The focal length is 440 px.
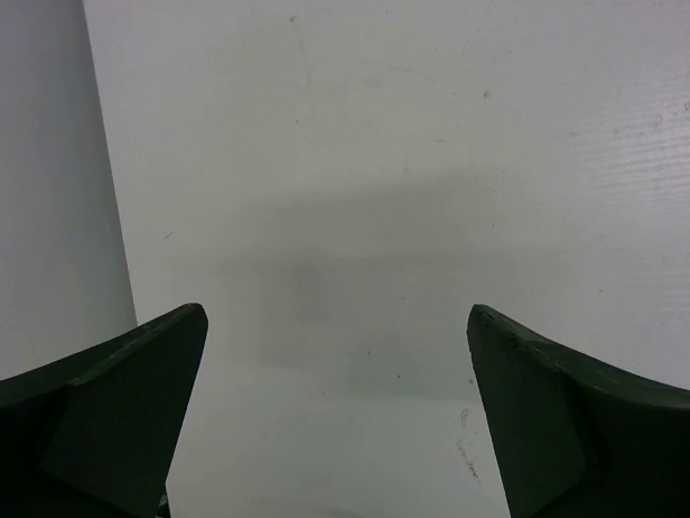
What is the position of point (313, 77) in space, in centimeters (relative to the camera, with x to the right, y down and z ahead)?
(-1.9, -10.6, 25.8)

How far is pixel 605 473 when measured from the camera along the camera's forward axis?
0.068 meters

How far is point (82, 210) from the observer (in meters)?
0.407

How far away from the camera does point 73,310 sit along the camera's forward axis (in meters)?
0.398

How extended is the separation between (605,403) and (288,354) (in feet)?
0.807

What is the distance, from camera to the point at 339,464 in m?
0.290

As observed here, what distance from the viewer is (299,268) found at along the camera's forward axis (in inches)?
11.11

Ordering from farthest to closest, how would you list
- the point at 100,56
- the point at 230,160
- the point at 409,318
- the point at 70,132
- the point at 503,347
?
the point at 70,132 > the point at 100,56 > the point at 230,160 > the point at 409,318 > the point at 503,347

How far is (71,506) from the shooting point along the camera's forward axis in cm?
8.0

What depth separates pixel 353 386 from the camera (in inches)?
10.91

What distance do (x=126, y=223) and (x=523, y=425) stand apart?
336 millimetres

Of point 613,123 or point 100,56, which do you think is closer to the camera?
point 613,123

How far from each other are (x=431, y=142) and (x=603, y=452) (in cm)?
18.9

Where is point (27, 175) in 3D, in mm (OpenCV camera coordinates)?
(-267, -70, 369)

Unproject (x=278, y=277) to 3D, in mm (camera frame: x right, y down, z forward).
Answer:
(-44, 12, 290)

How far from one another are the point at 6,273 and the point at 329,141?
0.293 m

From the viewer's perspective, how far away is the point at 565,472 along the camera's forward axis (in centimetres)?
8.1

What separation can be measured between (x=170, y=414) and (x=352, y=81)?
198 millimetres

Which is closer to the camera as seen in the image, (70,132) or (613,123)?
(613,123)

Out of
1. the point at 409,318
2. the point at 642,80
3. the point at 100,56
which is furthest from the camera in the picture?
the point at 100,56

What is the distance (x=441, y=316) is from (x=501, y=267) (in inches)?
1.69

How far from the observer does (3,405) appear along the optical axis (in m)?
0.069

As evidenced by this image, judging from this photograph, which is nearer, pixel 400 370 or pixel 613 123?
pixel 613 123
